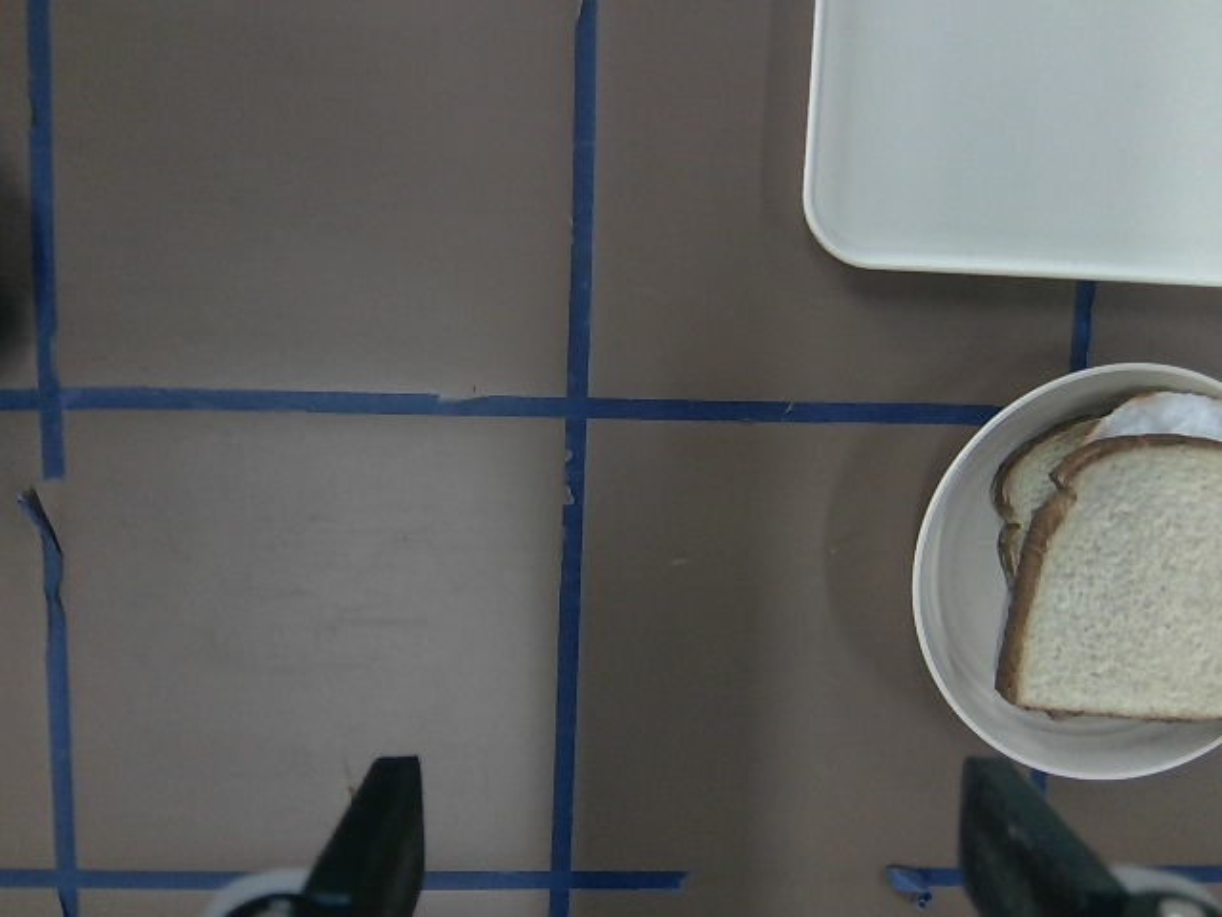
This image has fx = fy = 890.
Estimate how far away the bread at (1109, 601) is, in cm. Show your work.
Physical size ≈ 13.2 cm
Endpoints: (1109, 440), (1109, 715)
Size in the image = 715 − 440 = 275 px
Distance from the camera = focal length × physical size ÷ size in the image = 890 × 13.2 ÷ 275 = 42.7 cm
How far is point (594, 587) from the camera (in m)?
0.426
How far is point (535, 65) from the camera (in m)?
0.399
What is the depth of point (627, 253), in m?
0.410
